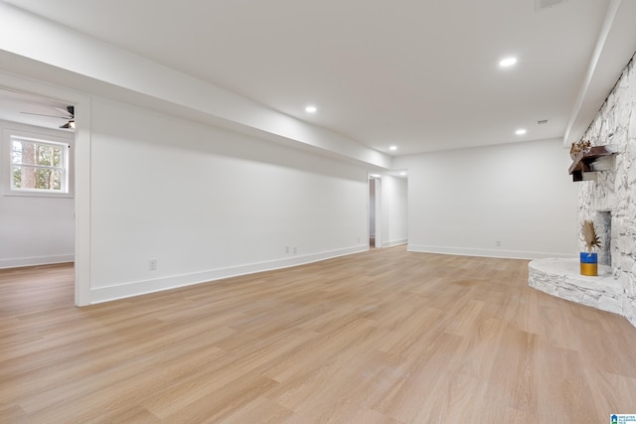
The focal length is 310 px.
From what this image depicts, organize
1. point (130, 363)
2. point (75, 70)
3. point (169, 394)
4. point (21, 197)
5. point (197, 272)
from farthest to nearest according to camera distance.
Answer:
point (21, 197), point (197, 272), point (75, 70), point (130, 363), point (169, 394)

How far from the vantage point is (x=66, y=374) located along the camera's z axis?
1.84 meters

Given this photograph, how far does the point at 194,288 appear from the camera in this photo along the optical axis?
155 inches

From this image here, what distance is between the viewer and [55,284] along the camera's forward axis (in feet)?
13.7

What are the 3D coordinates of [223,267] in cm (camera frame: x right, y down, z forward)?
(-141, 83, 457)

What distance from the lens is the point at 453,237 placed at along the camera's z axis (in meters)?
7.53

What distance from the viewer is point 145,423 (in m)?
1.40

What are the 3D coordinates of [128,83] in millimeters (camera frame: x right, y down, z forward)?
(-1953, -1322, 3162)

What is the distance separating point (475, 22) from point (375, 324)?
274 centimetres

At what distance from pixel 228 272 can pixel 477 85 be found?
4.26m

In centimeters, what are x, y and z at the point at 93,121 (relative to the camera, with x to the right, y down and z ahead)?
(-244, -99, 334)

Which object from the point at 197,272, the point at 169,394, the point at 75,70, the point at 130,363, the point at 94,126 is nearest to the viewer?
the point at 169,394

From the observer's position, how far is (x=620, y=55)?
269cm

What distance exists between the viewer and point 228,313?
2.99 metres

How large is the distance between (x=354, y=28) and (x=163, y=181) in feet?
9.42

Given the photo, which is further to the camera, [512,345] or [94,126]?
[94,126]

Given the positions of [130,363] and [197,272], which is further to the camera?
[197,272]

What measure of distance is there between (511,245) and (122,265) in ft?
24.0

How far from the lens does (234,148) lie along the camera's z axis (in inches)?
189

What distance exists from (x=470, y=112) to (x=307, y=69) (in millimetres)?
2907

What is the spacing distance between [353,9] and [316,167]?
4093mm

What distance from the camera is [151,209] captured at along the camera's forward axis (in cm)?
379

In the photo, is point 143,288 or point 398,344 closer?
point 398,344
